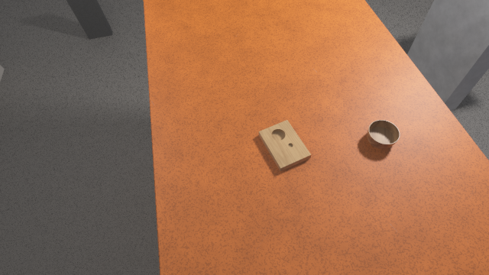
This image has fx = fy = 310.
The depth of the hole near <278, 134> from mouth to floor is 0.3in.
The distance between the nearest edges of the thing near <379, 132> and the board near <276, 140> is 4.9in.
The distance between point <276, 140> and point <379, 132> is 8.4in.
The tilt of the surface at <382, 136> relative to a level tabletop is 0 deg.
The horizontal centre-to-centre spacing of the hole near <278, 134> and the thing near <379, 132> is 8.3in.
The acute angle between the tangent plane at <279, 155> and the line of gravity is 89 deg.
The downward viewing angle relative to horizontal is 56 deg.
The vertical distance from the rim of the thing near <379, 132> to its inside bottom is 0.8in.
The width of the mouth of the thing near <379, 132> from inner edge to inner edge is 2.2in.
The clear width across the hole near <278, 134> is 1.1in.
